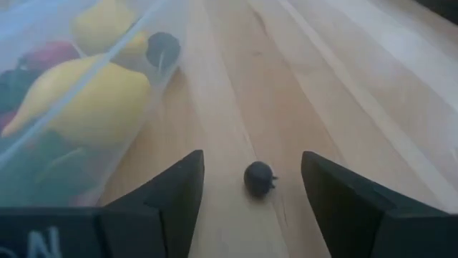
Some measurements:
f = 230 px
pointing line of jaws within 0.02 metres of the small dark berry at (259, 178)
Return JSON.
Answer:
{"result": true}
